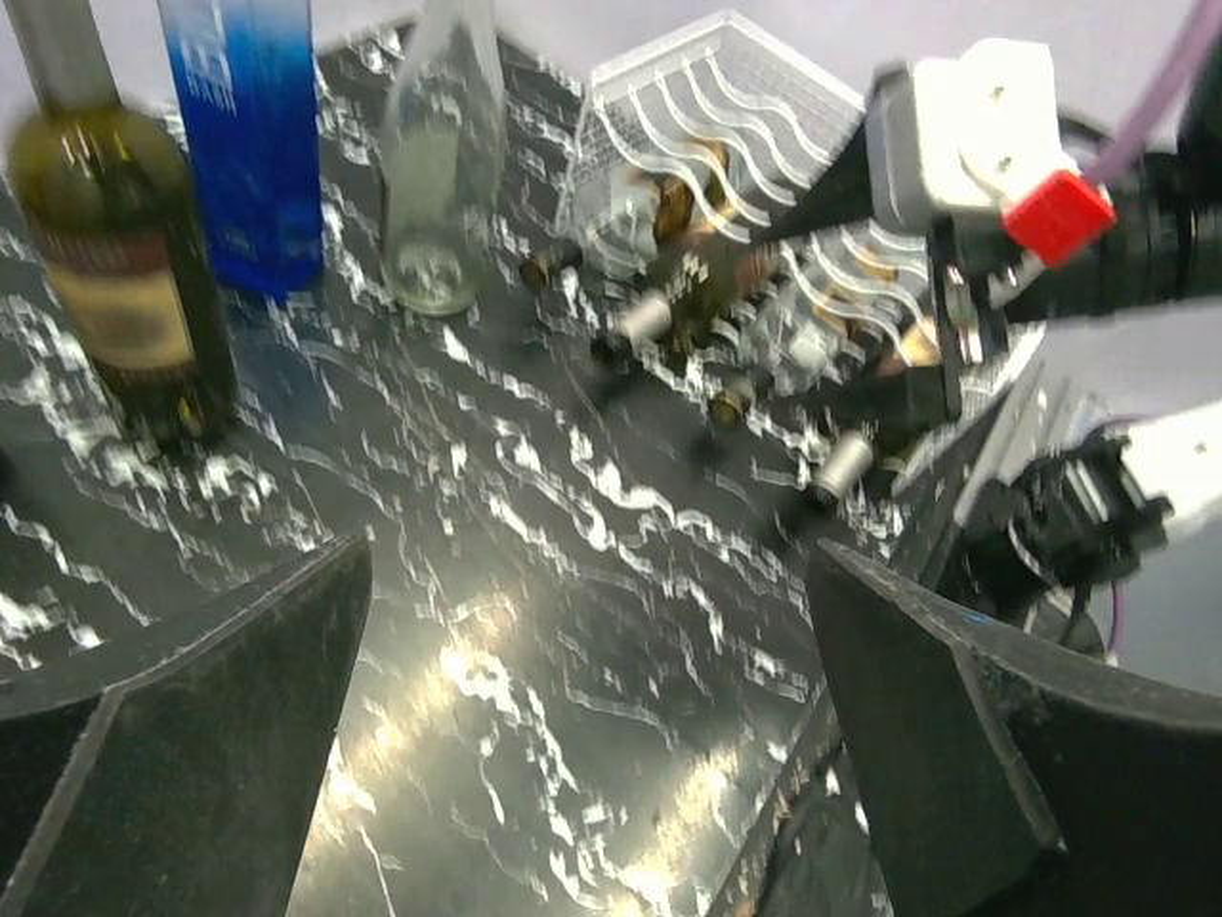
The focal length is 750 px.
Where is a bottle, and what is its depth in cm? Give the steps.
Pixel: (104, 190)
Endpoints: (37, 247), (192, 186)
Size in pixels = √((192 − 37)² + (247 − 186)²) = 167 px
True size ≈ 7.3 cm
Distance = focal length × true size ÷ size in pixels = 750 × 7.3 ÷ 167 = 32.8 cm
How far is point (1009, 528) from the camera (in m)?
0.536
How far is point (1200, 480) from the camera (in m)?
0.438
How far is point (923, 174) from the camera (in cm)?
20.2
